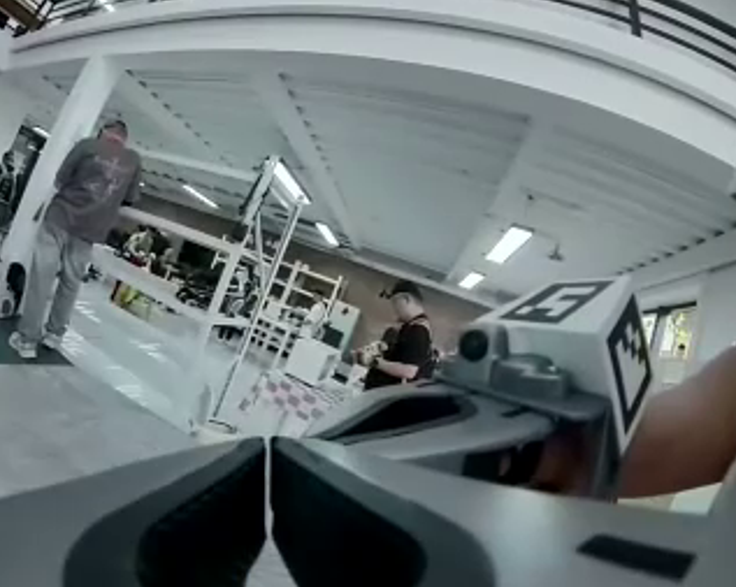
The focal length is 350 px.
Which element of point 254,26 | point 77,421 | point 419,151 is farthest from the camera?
point 419,151

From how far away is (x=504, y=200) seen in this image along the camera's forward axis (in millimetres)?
3345

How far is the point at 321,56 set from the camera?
5.747ft

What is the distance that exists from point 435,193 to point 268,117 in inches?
76.43

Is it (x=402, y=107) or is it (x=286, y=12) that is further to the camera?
(x=402, y=107)

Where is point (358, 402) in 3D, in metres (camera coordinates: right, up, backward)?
(-0.003, -0.057, -0.183)

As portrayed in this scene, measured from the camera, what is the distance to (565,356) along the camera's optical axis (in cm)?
17.0

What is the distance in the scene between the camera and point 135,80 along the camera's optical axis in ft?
9.188

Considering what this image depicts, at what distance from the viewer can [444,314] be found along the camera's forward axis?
5.382 m

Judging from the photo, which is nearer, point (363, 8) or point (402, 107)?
point (363, 8)

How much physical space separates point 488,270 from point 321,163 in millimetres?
2792

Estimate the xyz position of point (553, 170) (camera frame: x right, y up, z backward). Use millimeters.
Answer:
(1473, 911, -2628)

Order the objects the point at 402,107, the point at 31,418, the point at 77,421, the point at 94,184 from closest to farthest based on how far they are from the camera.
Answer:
the point at 31,418, the point at 77,421, the point at 94,184, the point at 402,107

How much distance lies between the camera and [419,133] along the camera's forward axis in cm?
277.4

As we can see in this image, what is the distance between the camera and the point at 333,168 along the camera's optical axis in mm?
3958

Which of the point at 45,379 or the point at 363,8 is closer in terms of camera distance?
the point at 45,379

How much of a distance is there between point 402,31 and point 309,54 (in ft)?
1.762

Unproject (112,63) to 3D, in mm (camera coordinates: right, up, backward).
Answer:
(-2067, 2002, -2087)

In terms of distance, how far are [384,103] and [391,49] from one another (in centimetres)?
83.6

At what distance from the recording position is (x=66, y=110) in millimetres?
1966

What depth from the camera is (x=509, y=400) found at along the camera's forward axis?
0.169 m

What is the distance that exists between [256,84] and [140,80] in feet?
5.728

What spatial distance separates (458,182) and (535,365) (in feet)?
11.402
